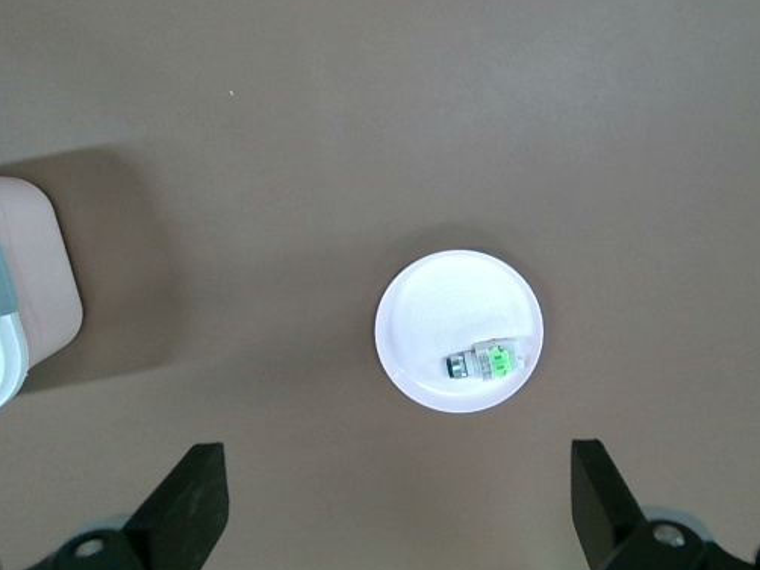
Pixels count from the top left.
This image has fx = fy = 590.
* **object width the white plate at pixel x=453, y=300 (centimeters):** 18.3
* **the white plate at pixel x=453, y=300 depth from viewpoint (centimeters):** 64.9
